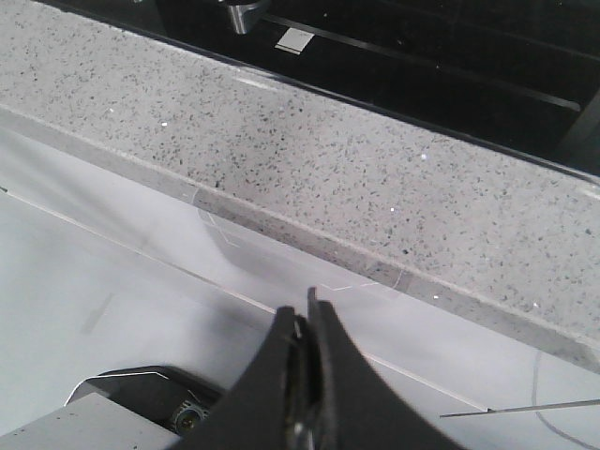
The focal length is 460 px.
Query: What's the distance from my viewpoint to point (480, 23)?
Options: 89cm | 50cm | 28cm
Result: 28cm
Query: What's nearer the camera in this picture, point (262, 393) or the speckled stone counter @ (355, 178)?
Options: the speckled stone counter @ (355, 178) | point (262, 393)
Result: point (262, 393)
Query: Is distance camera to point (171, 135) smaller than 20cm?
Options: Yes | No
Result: No
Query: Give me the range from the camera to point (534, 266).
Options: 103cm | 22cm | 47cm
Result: 22cm
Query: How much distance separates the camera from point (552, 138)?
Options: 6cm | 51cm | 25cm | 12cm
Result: 25cm
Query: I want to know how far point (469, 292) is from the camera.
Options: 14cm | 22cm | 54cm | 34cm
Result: 22cm
